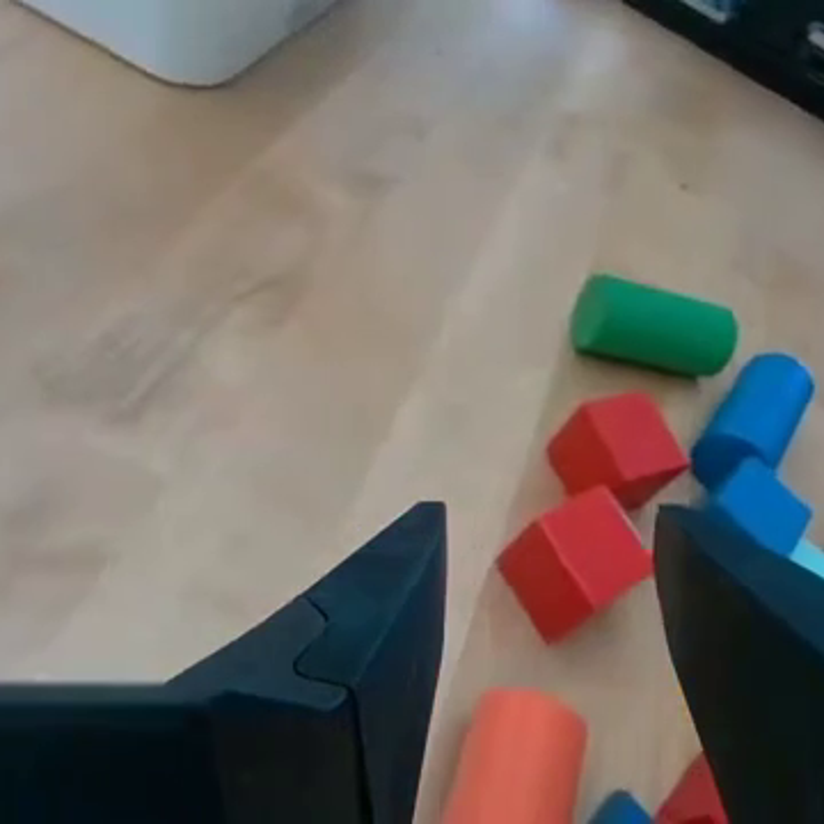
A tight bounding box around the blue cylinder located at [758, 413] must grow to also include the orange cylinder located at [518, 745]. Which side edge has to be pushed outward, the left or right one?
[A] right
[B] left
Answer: [B]
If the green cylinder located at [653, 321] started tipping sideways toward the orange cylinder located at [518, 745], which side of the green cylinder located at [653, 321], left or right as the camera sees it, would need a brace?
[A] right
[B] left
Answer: [B]
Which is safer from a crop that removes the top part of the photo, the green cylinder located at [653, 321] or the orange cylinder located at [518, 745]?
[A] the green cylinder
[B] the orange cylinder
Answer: [B]
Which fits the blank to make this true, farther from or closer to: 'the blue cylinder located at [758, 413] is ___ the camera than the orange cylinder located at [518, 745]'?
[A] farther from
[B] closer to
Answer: [A]
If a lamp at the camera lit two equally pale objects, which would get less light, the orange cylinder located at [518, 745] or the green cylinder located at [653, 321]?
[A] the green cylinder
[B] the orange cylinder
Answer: [A]
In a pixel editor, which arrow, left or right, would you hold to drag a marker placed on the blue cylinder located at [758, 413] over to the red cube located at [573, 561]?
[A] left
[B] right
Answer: [A]
